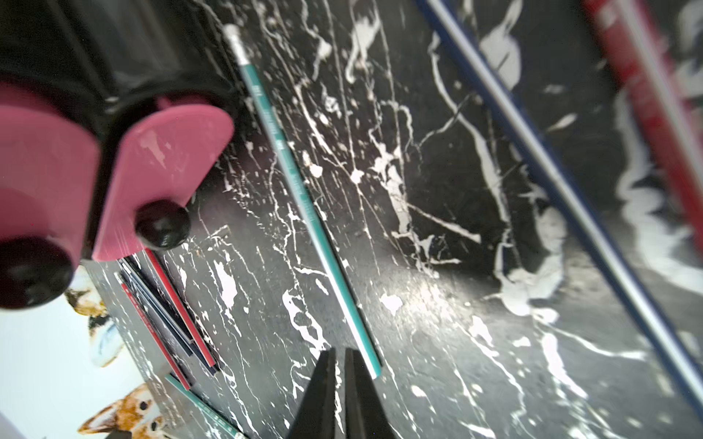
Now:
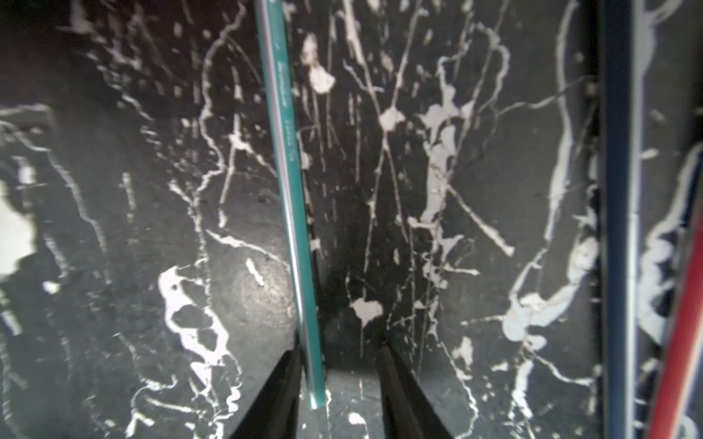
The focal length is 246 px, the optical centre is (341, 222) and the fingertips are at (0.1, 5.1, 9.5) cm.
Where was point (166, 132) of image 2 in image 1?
[265, 221]
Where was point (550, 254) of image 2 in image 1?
[515, 232]
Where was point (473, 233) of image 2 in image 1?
[441, 231]
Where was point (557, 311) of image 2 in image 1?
[552, 282]
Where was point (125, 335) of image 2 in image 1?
[278, 333]
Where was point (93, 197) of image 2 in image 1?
[249, 261]
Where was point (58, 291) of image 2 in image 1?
[249, 311]
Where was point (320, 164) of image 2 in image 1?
[331, 215]
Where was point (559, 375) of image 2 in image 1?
[595, 348]
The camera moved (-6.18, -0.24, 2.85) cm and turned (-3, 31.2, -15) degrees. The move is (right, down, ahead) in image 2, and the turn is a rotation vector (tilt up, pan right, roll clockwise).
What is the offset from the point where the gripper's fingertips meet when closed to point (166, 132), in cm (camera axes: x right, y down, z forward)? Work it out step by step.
Same point in image 1: (265, 221)
Lens distortion: small
Without the rotation = (265, 221) rotated by (3, -31.2, 15) degrees = (73, 153)
Parallax in x = 73 - 166 = -93 px
Pixels from centre = 73 - 341 = -268 px
Depth = (focal length · move right - pixels from centre · move ahead) / parallax = (246 · (-6.18) - (-268) · 2.85) / (-93) = (-1520.28 - (-763.8)) / (-93) = -756.48 / (-93) = 8.1 cm
Right of the camera ≈ -5.8 cm
Down from the camera ≈ -2.8 cm
Offset = (right, down, depth) - fingertips = (-5.8, -2.8, 8.1) - (0.1, 5.1, 9.5) = (-5.9, -7.9, -1.4) cm
Would the fingertips close on that exact spot? no
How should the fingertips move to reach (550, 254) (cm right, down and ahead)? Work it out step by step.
Same point in image 1: (515, 232)
Lens distortion: small
Without the rotation = (515, 232) rotated by (3, -31.2, 15) degrees = (354, 239)
Parallax in x = 354 - 550 = -196 px
Pixels from centre = 354 - 341 = 13 px
Depth = (focal length · move right - pixels from centre · move ahead) / parallax = (246 · (-6.18) - 13 · 2.85) / (-196) = (-1520.28 - 37.05) / (-196) = -1557.33 / (-196) = 7.9 cm
Right of the camera = (x - centre x) · depth / focal length = (550 - 341) · 7.9 / 246 = 6.7 cm
Down from the camera = (y - centre y) · depth / focal length = (254 - 222) · 7.9 / 246 = 1.0 cm
Offset = (right, down, depth) - fingertips = (6.7, 1.0, 7.9) - (0.1, 5.1, 9.5) = (6.6, -4.1, -1.6) cm
Would the fingertips close on that exact spot? no
